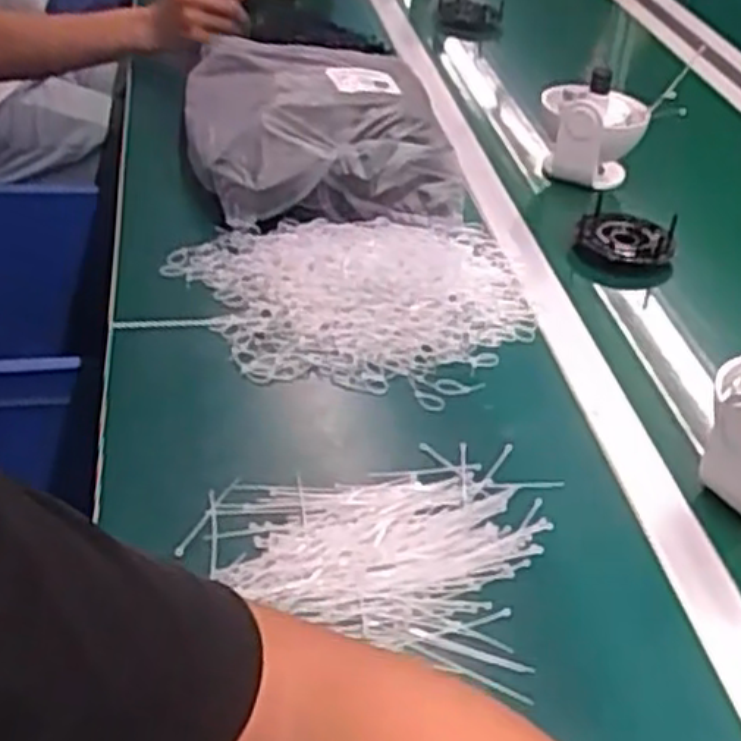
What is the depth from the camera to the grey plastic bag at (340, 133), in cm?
101.5
